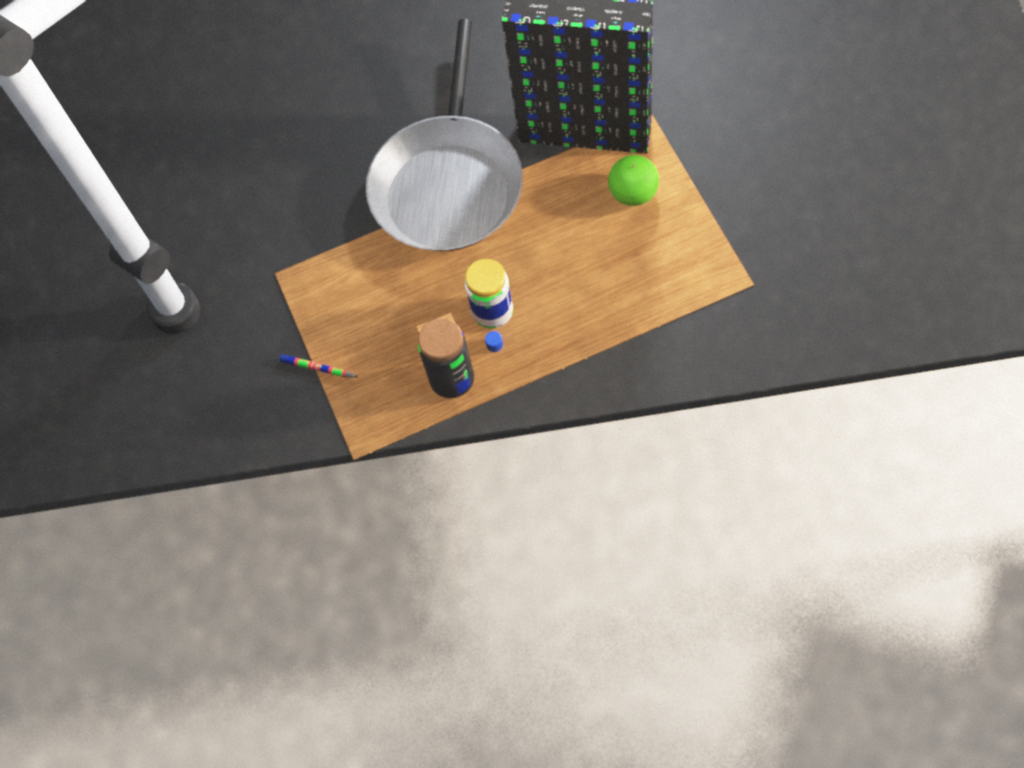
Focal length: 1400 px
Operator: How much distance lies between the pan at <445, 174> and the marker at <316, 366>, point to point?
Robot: 37 centimeters.
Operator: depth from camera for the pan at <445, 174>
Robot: 218 centimeters.
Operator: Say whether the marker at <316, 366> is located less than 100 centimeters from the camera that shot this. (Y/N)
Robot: N.
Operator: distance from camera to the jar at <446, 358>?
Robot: 191 centimeters.
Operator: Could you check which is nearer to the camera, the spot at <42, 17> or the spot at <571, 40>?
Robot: The spot at <42, 17>.
